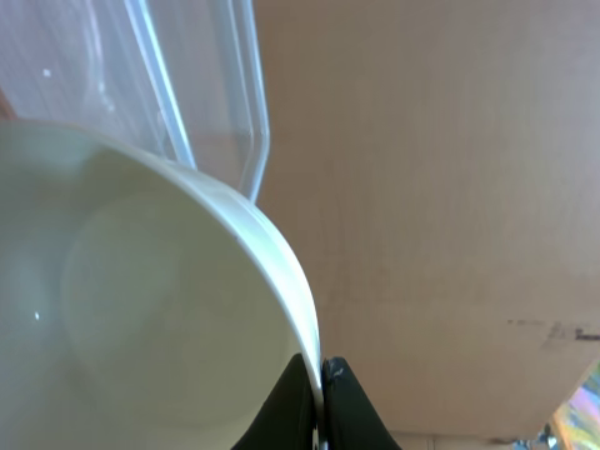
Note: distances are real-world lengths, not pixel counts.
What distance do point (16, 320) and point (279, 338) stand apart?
3.11 inches

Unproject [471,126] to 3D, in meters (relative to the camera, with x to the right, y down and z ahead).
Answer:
(0.251, -0.143, 0.579)

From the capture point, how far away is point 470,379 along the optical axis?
104.7cm

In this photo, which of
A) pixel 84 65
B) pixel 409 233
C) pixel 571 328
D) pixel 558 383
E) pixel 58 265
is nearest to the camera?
pixel 58 265

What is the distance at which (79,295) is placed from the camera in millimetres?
129

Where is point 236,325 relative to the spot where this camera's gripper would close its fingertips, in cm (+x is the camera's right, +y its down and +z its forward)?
(-2.2, -0.4, 2.8)

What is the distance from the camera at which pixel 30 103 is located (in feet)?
0.781

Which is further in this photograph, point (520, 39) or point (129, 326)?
point (520, 39)

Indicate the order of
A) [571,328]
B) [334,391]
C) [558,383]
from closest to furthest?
[334,391], [571,328], [558,383]

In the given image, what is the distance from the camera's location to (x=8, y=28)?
22.2 cm

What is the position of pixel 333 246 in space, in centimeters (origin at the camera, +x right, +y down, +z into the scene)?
(6.5, 4.2, 78.3)

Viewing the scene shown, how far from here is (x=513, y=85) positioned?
53.1 cm

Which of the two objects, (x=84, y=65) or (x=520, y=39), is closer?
(x=84, y=65)

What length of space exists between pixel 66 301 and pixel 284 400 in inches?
3.65

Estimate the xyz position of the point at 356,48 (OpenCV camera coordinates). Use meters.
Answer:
(0.075, -0.233, 0.532)

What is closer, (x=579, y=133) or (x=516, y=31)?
(x=516, y=31)

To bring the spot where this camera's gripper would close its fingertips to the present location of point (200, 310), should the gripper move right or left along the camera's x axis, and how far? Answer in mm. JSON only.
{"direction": "left", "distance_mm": 33}

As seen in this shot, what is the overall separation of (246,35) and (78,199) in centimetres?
27.7

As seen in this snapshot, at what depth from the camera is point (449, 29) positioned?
1.639ft

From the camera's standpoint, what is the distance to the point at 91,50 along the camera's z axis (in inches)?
11.40

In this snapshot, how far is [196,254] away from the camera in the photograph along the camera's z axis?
11.8 centimetres

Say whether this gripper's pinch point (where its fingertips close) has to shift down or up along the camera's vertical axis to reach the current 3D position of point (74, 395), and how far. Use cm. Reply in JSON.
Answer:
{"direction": "down", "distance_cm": 2.0}

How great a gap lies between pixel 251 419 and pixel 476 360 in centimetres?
100.6

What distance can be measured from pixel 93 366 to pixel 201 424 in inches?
1.57

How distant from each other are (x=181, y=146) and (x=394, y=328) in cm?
70.1

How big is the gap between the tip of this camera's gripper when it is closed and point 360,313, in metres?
0.842

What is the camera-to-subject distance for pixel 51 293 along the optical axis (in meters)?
0.128
